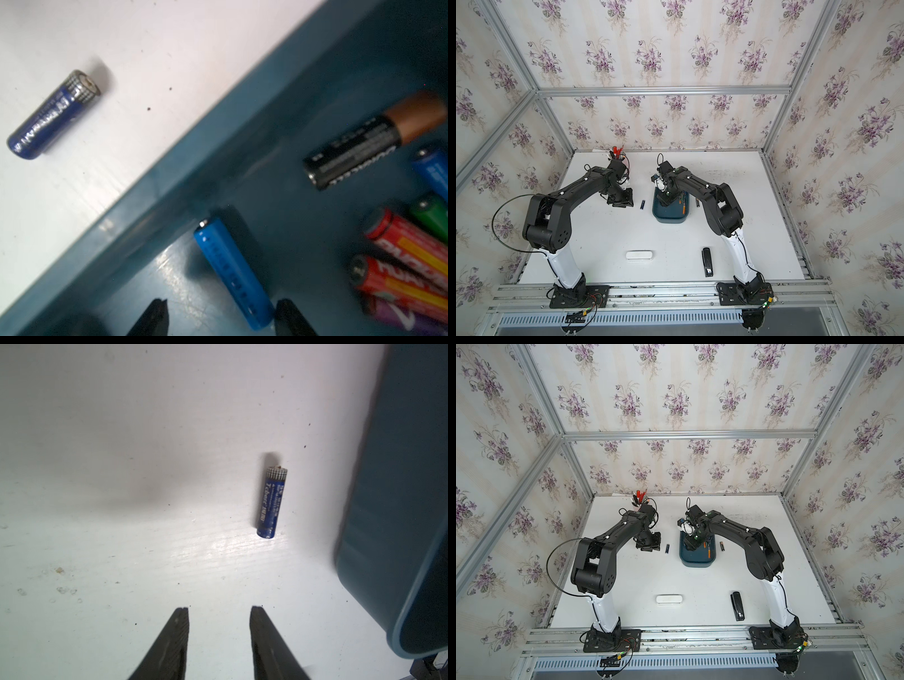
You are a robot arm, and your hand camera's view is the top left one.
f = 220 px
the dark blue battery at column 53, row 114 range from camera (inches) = 3.9
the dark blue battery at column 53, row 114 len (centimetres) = 4.8
